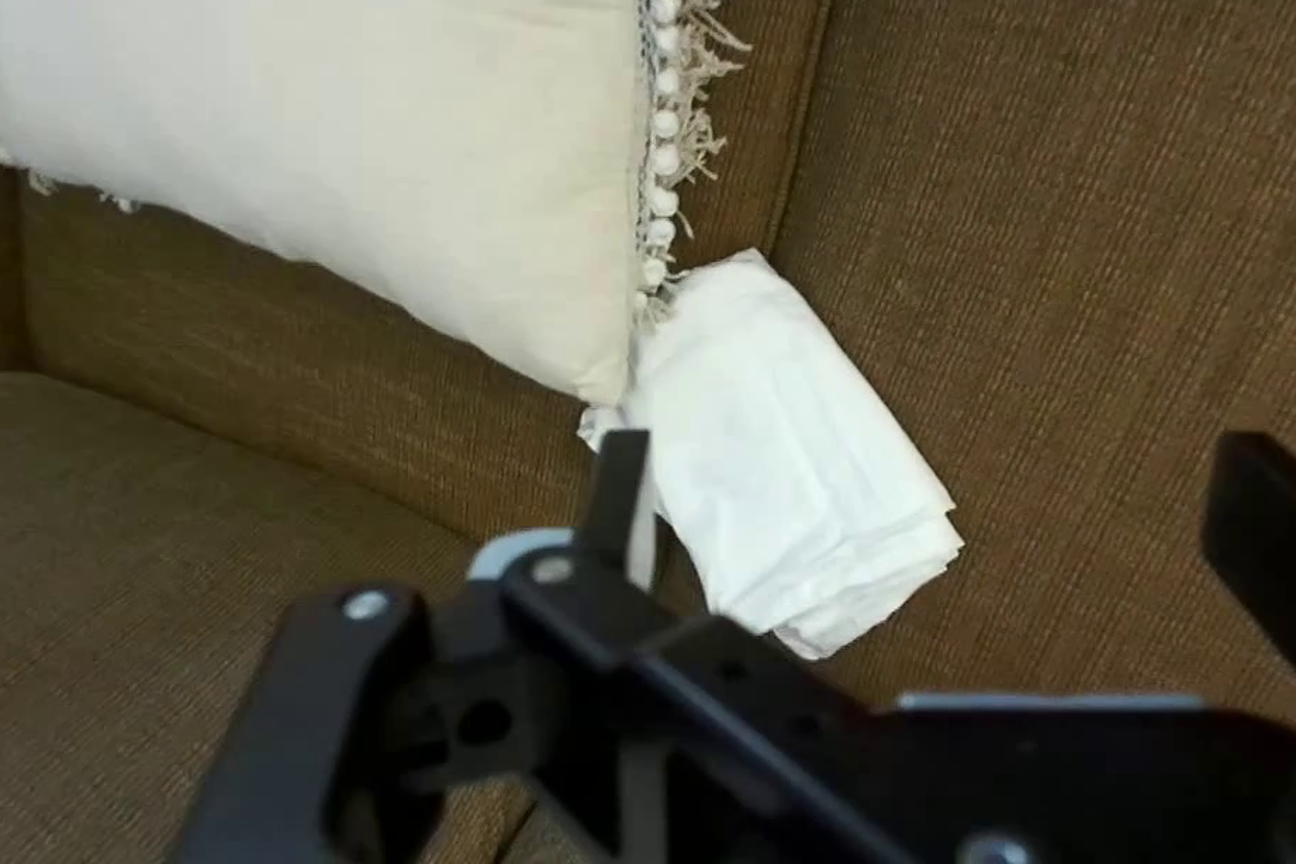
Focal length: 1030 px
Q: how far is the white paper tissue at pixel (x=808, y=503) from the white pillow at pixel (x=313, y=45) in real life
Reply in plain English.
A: I'd say 32.1 cm.
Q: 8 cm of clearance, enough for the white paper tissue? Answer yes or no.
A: No.
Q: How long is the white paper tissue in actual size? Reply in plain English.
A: around 19.5 cm
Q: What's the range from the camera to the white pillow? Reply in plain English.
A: 46.8 cm from the camera.
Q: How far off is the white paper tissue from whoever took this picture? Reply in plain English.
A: 52.9 cm from the camera.
